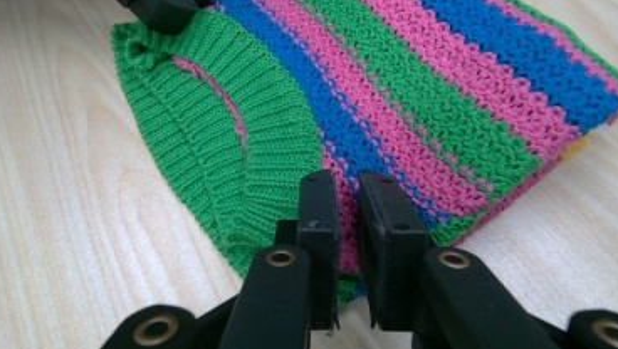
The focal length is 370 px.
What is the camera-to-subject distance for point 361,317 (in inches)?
4.13

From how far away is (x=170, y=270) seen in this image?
0.394 ft

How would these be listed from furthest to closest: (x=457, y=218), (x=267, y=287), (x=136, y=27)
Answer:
(x=136, y=27) → (x=457, y=218) → (x=267, y=287)

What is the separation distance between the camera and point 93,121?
0.150 meters

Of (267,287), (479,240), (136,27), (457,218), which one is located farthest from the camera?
(136,27)

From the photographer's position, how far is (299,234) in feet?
0.231

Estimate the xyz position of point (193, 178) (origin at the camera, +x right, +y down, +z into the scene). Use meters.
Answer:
(-0.035, 0.001, 0.112)

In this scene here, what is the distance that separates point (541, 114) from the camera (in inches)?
3.54

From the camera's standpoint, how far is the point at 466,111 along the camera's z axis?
0.095m

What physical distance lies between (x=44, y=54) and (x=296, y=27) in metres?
0.126

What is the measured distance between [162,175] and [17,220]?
2.33 inches

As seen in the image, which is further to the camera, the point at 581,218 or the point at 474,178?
the point at 581,218

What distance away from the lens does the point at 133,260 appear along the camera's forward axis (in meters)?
0.123

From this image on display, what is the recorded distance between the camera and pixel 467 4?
10.9 centimetres

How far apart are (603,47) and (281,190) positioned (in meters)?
0.137

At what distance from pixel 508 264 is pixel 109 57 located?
0.178 metres

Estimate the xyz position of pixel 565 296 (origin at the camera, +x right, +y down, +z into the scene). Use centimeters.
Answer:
(7.4, 3.5, 10.4)

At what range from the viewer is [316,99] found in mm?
111

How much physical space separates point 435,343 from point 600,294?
2.86 inches

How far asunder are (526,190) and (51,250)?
162 millimetres

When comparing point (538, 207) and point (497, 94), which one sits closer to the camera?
point (497, 94)

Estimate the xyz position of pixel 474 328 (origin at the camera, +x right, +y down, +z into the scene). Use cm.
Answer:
(2.3, 2.1, 5.0)

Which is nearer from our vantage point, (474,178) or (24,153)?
(474,178)
